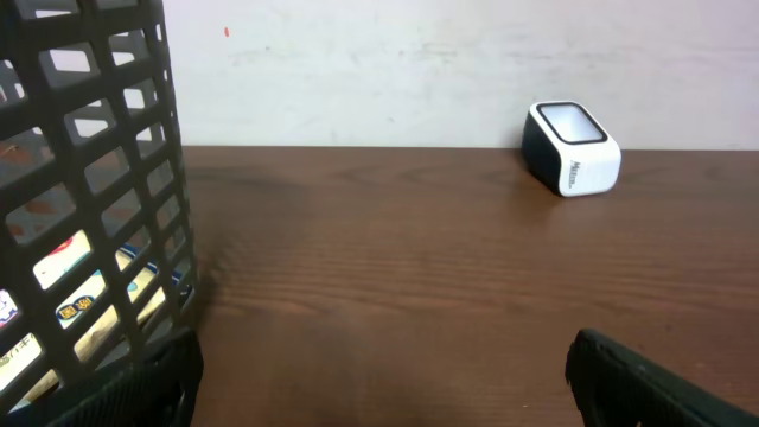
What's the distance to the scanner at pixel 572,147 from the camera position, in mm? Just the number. 455
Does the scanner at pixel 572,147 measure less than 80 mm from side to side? No
